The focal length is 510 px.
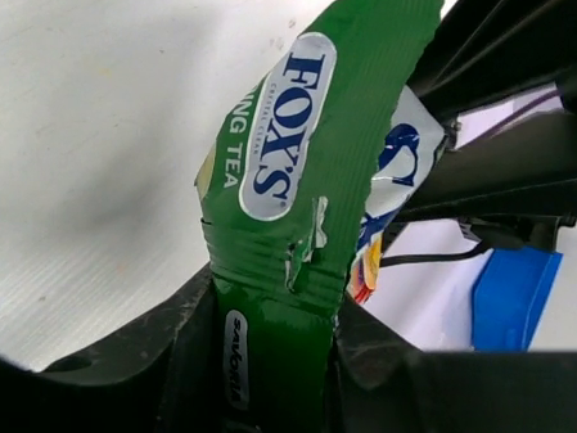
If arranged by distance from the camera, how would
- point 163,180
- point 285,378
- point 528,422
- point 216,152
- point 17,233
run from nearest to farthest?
1. point 528,422
2. point 285,378
3. point 216,152
4. point 17,233
5. point 163,180

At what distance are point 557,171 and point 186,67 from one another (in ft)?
0.601

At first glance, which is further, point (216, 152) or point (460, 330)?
point (460, 330)

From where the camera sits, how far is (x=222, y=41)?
0.263 meters

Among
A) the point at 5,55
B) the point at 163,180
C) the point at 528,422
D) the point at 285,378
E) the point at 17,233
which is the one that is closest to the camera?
the point at 528,422

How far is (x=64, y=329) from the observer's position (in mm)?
237

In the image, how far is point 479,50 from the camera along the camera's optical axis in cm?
13.3

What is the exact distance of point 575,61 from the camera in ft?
0.357

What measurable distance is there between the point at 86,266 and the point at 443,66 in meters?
0.180

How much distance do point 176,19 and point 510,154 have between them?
0.168m

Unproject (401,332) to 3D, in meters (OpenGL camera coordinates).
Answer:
(0.140, -0.143, -0.625)

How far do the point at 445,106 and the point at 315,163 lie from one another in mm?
42

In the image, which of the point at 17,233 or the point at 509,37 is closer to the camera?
the point at 509,37

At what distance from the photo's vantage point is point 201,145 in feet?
0.893

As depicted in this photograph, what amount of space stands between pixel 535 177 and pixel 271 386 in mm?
82

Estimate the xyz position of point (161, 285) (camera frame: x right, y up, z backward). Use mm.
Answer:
(-70, -38, -279)

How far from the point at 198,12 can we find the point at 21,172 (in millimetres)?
113

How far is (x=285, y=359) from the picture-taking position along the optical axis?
105 millimetres

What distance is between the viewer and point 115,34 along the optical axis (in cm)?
21.5

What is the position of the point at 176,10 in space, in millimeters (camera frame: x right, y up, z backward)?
(-52, 96, -235)

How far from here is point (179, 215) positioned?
27.4 cm

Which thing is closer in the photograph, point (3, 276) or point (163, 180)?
point (3, 276)

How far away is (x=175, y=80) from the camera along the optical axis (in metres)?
0.247
